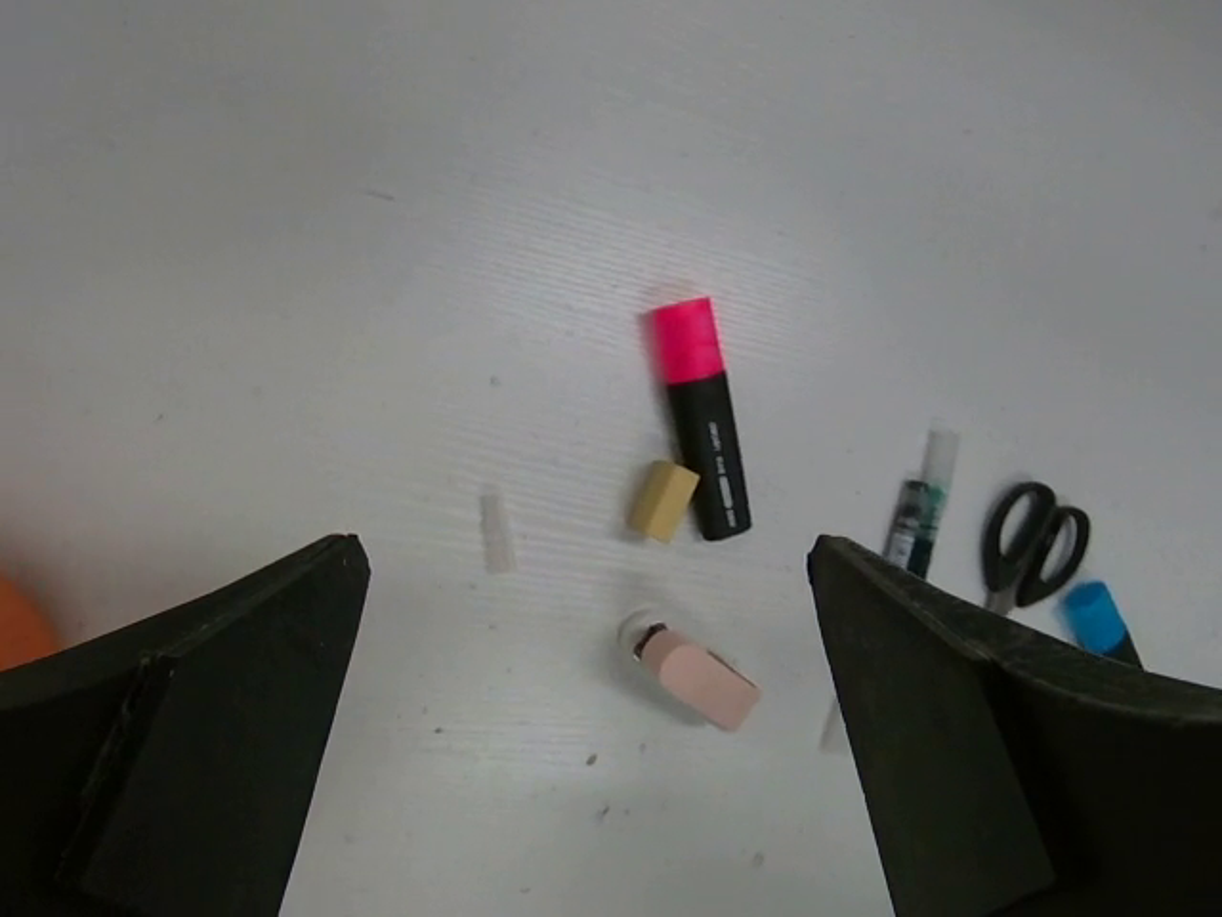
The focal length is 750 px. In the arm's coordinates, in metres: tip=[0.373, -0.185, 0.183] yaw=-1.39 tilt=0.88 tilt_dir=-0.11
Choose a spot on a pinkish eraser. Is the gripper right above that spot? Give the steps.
Pinkish eraser: at (684, 667)
Going straight down, the gripper lands at: (471, 487)
Error right in the image ≈ 0.079 m
Error up in the image ≈ -0.072 m
Image right, in the arm's axes = (cos(yaw), sin(yaw)) = (cos(-1.39), sin(-1.39)) = (0.180, -0.984)
Image up, in the arm's axes = (-sin(yaw), cos(yaw)) = (0.984, 0.180)
Move = error right × image right + error up × image up = 0.079 × (0.180, -0.984) + (-0.072) × (0.984, 0.180) = (-0.057, -0.091) m
New position = tip + move = (0.373, -0.185) + (-0.057, -0.091) = (0.316, -0.276) m
Distance to move = √((-0.057)² + (-0.091)²) = 0.107 m
Lined up (within 0.02 m)? 0.107 ≥ 0.02, so no
